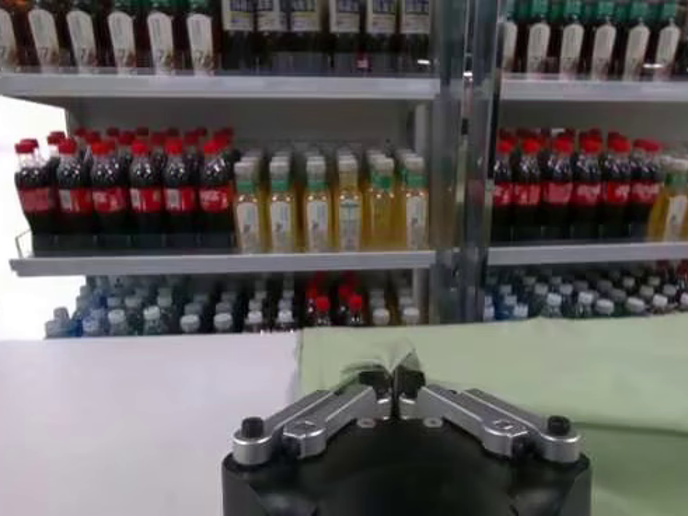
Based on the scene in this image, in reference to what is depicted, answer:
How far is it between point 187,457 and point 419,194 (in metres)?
0.782

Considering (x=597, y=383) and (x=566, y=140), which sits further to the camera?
(x=566, y=140)

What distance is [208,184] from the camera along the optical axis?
3.156 ft

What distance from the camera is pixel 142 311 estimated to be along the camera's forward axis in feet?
3.524

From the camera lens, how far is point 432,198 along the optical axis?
39.95 inches

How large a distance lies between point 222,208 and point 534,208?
26.96 inches

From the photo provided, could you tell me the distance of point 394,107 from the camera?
1.278 meters

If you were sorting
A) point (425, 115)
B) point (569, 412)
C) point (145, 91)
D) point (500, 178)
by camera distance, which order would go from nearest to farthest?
point (569, 412), point (145, 91), point (500, 178), point (425, 115)

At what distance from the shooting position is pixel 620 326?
1.592 feet

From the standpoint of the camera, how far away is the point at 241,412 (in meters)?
0.358

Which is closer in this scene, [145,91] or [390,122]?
[145,91]

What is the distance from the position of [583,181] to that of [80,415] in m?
1.034

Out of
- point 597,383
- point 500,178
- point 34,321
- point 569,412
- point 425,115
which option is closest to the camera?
point 569,412

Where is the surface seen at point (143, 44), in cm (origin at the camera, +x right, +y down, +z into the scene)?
(-39.2, -41.8, 92.2)

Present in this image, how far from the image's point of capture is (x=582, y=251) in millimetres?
1029

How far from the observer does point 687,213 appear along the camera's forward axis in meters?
1.060

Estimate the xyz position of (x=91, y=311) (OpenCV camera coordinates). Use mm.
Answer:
(-594, 127, 1106)

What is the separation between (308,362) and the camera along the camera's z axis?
0.421m

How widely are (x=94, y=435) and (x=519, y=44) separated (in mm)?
1021

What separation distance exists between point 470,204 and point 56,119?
1.270m

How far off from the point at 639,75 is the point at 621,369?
87.5 centimetres

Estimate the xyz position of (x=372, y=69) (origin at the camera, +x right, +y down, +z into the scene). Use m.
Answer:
(0.059, -0.389, 0.959)

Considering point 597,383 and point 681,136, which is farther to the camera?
point 681,136
